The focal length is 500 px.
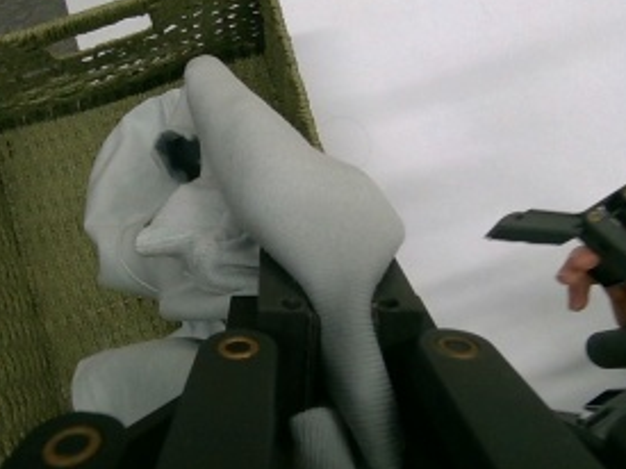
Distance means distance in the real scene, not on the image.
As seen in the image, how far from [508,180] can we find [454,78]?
10.3 cm

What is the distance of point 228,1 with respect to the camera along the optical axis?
1.174ft

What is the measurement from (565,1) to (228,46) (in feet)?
1.017

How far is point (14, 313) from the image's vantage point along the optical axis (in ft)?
1.170

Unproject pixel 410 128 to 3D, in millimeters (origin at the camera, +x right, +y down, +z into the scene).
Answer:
(85, -94, 448)

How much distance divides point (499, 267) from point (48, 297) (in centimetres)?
38.8

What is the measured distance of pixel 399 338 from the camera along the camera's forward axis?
3.36 inches

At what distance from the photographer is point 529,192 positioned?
453 millimetres

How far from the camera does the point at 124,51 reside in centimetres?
37.3

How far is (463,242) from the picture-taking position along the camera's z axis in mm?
443

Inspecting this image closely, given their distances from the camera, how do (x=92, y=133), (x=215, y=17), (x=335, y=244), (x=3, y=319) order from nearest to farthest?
1. (x=335, y=244)
2. (x=3, y=319)
3. (x=215, y=17)
4. (x=92, y=133)

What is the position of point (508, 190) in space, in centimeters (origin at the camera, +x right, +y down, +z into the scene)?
(17.1, -3.9, 45.1)

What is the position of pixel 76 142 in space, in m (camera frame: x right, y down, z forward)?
(-0.205, -0.080, 0.412)

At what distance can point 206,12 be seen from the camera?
362 millimetres

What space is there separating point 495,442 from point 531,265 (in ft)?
1.393

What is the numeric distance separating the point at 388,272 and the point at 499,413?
40 mm

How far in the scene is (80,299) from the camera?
0.401 meters

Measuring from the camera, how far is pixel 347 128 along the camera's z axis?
0.442 metres

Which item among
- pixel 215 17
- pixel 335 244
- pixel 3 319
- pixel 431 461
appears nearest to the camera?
pixel 431 461

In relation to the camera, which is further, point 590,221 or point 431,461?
point 590,221

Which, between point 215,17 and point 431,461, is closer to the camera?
point 431,461

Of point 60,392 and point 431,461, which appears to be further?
point 60,392

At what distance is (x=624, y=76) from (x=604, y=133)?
0.057 meters
